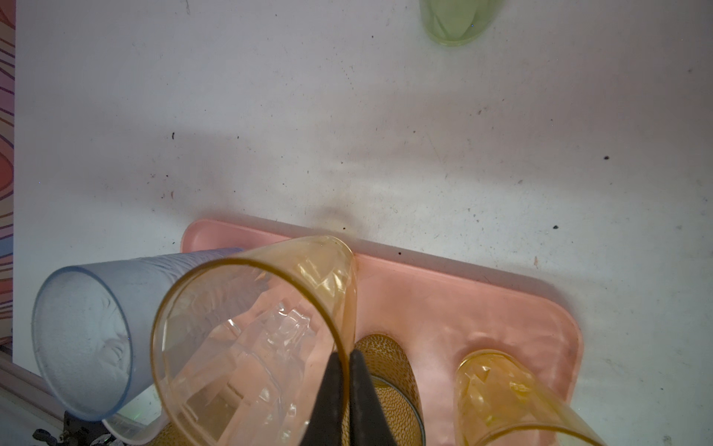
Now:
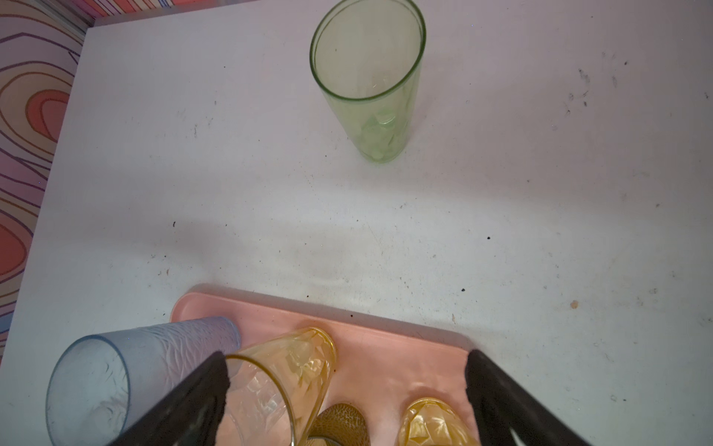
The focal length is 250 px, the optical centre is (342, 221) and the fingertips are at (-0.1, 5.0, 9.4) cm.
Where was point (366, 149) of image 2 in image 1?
[434, 24]
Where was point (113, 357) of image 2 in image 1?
[106, 295]
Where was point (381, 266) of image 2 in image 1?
[443, 193]
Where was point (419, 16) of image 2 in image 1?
out of view
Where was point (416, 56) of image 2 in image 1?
out of view
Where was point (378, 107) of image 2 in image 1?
out of view
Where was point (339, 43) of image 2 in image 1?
out of view
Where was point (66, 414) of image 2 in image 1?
[63, 356]
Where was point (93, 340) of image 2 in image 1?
[76, 273]
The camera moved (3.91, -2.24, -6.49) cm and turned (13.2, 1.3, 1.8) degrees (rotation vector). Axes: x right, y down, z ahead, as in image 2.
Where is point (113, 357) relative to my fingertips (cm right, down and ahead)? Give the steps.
Match in image 1: (106, 295)
Lens distortion: small
Without the rotation = (106, 295) rotated by (-13.2, -1.3, -1.8) degrees = (72, 375)
Shift in x = 72 - 113 = -41 px
Pixels from centre = 72 - 342 = -270 px
Depth = (focal length * move right - pixels from centre * move ahead) / shift = (250 * 3.91 - (-270) * (-6.49)) / (-41) = (977.5 - 1752.3) / (-41) = -774.8 / (-41) = 18.9 cm
Right of the camera ~ -17.3 cm
Down from the camera ~ 9.7 cm
From the fingertips = (right, down, depth) - fingertips = (-17.3, 9.7, 18.9) - (-0.1, 5.0, 9.4) = (-17.2, 4.7, 9.5) cm
Is that point where the fingertips would close? no
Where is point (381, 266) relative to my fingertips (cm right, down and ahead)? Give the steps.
Match in image 1: (443, 193)
Lens distortion: small
Without the rotation = (443, 193) rotated by (-13.2, -1.3, -1.8) degrees = (436, 248)
Shift in x = 436 - 381 = 55 px
Pixels from centre = 436 - 342 = 94 px
Depth = (focal length * move right - pixels from centre * move ahead) / shift = (250 * 3.91 - 94 * (-6.49)) / 55 = (977.5 - (-610.06)) / 55 = 1587.56 / 55 = 28.9 cm
Right of the camera ~ 4.5 cm
Down from the camera ~ 4.8 cm
From the fingertips = (right, down, depth) - fingertips = (4.5, 4.8, 28.9) - (-0.1, 5.0, 9.4) = (4.6, -0.2, 19.5) cm
Is that point where the fingertips would close? no
